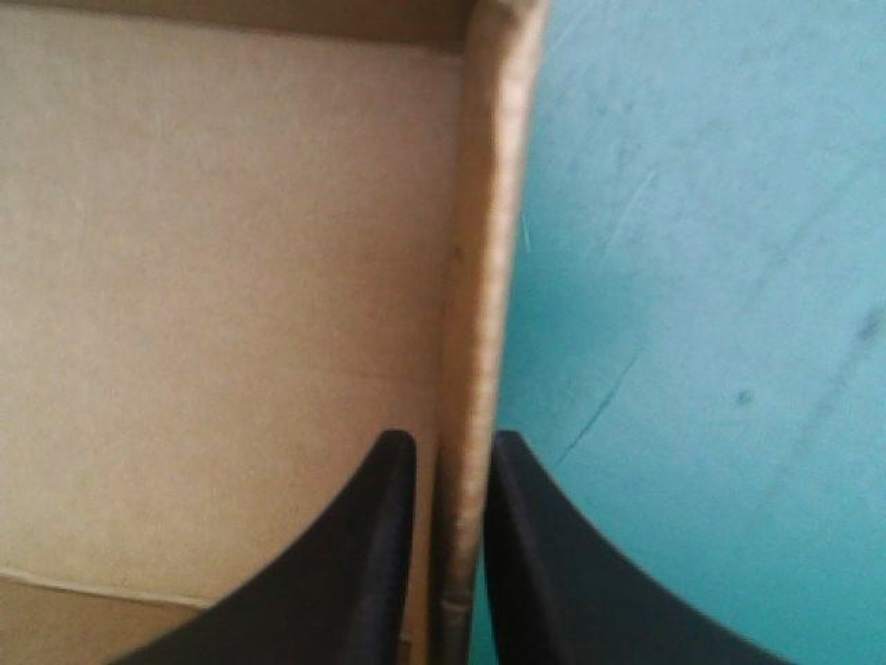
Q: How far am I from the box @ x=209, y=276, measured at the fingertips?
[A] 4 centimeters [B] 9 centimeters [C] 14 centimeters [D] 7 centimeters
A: B
